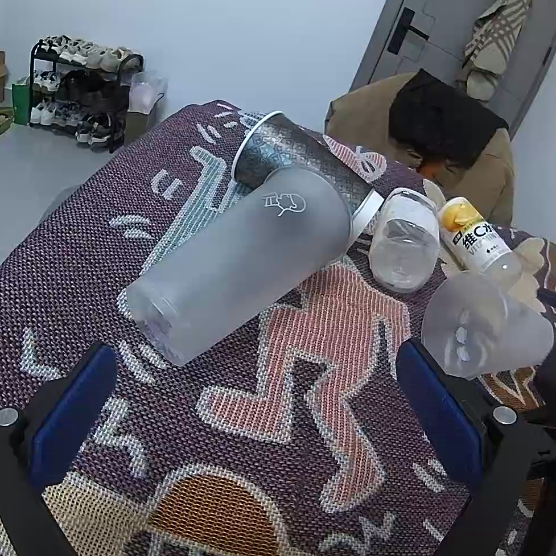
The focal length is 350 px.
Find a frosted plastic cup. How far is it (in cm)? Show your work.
Location: (290, 226)
Edge pixels: (211, 222), (270, 304)
Size in pixels = √((270 - 211)² + (304 - 222)²) = 101 px
Real size ≈ 6.7 cm
Distance from the camera = focal length · real size / size in pixels = 350 · 6.7 / 101 = 23.2 cm
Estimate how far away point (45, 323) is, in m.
0.175
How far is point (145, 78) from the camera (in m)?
1.597
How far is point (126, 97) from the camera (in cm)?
158.1
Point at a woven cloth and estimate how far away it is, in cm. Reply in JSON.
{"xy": [268, 477], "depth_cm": 16.0}
